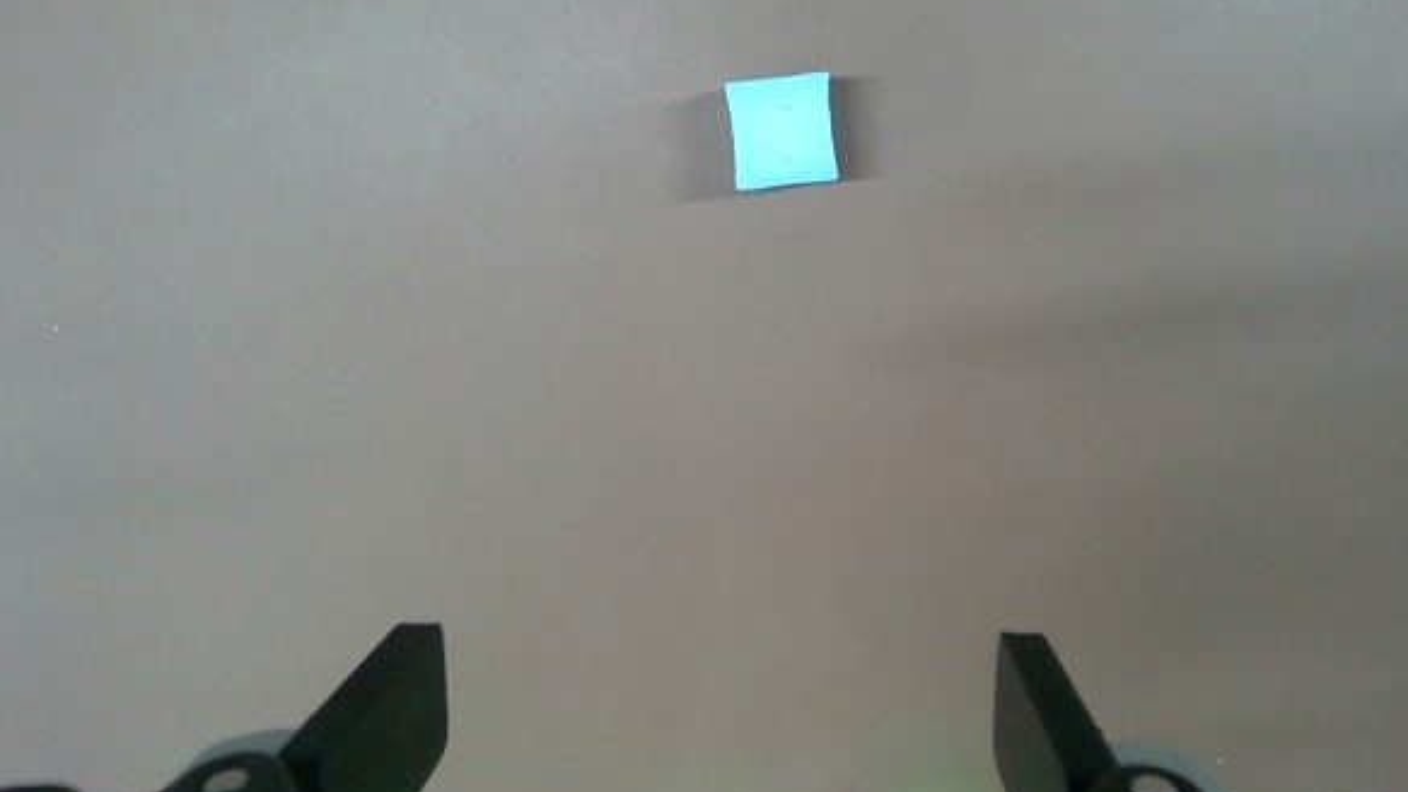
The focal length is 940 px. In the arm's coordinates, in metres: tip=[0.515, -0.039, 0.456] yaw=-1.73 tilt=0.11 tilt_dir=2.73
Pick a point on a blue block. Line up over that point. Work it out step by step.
Blue block: at (781, 117)
Going straight down, the gripper lands at: (784, 292)
Error right in the picture ≈ 0.001 m
Error up in the picture ≈ 0.111 m
Picture right, in the arm's axes = (cos(yaw), sin(yaw)) = (cos(-1.73), sin(-1.73)) = (-0.159, -0.987)
Picture up, in the arm's axes = (-sin(yaw), cos(yaw)) = (0.987, -0.159)
Move = error right * picture right + error up * picture up = 0.001 * (-0.159, -0.987) + 0.111 * (0.987, -0.159) = (0.109, -0.019) m
New position = tip + move = (0.515, -0.039) + (0.109, -0.019) = (0.624, -0.058) m
Length of the move = sqrt(0.109^2 + (-0.019)^2) = 0.111 m
Lined up already (within 0.02 m)? 0.111 >= 0.02, so no
